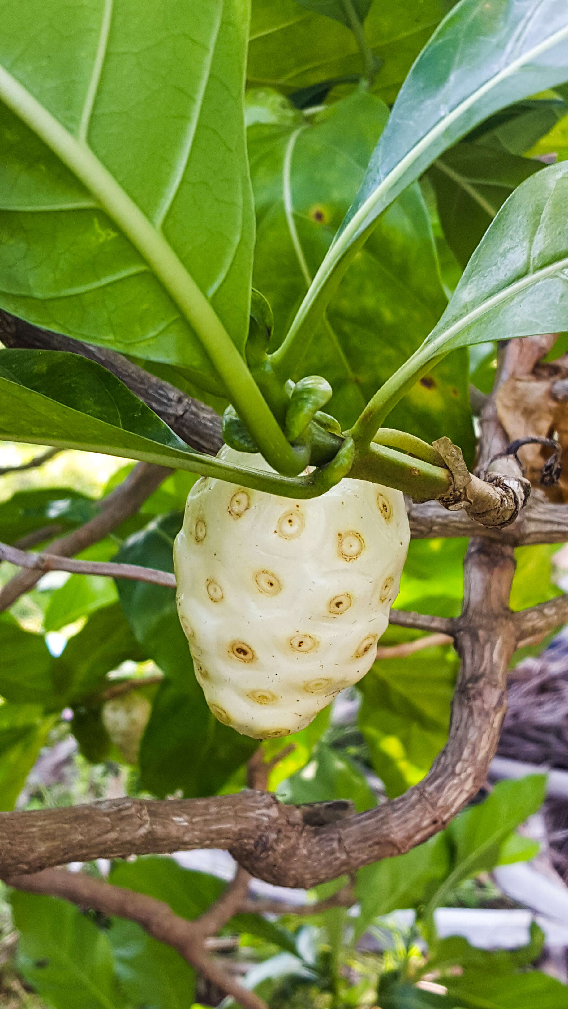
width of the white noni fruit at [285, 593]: 6.4 centimeters
